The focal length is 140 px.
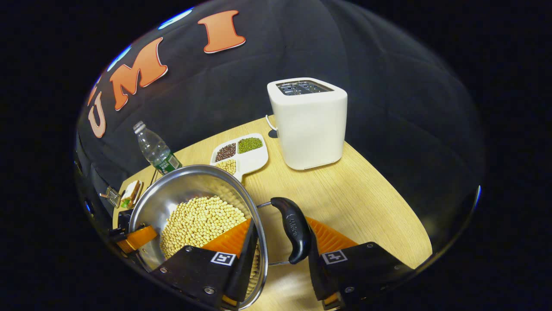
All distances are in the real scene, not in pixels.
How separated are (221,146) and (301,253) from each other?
0.353 metres

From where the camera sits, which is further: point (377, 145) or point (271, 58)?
point (377, 145)

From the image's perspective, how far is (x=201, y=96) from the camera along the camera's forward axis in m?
0.383

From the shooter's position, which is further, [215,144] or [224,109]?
[224,109]

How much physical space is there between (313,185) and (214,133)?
445 millimetres

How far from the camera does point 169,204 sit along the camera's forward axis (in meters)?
0.191

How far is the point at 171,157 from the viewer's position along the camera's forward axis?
0.236m

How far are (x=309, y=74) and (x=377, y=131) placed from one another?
1.283 ft

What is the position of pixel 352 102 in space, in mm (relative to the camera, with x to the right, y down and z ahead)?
(343, -287, 499)

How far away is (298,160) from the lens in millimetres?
231

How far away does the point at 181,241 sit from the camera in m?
0.142

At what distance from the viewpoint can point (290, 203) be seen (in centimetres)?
13.2

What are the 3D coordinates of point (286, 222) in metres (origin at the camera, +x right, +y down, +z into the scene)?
(0.010, 0.066, 0.114)

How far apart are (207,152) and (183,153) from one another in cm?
13.7

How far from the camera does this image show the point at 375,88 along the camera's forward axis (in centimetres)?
36.1

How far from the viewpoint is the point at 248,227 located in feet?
0.373

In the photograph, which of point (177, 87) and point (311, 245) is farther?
point (177, 87)

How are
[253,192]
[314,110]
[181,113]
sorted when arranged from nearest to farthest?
[314,110], [253,192], [181,113]

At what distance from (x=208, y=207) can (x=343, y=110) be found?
27.0cm

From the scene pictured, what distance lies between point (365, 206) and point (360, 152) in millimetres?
523

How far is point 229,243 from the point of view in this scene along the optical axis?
84mm

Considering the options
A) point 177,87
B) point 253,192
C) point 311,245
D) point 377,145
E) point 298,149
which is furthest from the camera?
point 377,145

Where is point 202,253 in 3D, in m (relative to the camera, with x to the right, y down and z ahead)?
(-0.049, 0.072, 0.061)
